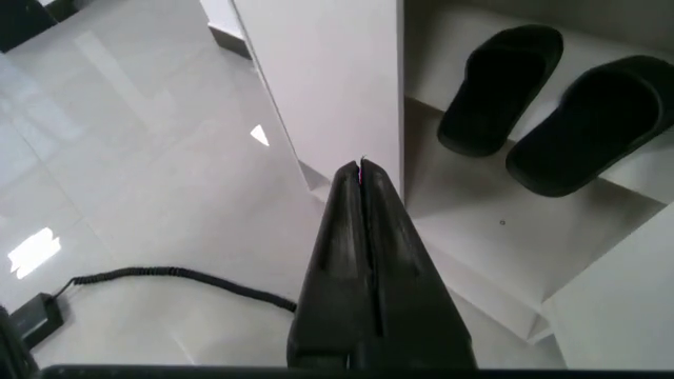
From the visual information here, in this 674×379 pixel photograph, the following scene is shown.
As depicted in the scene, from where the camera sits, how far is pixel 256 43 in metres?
0.444

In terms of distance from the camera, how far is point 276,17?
382 mm

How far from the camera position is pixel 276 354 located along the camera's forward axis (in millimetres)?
627

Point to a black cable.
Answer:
(157, 272)

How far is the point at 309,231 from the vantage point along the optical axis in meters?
0.749

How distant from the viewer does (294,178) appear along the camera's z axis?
2.751 ft

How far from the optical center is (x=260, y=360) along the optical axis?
62.3cm
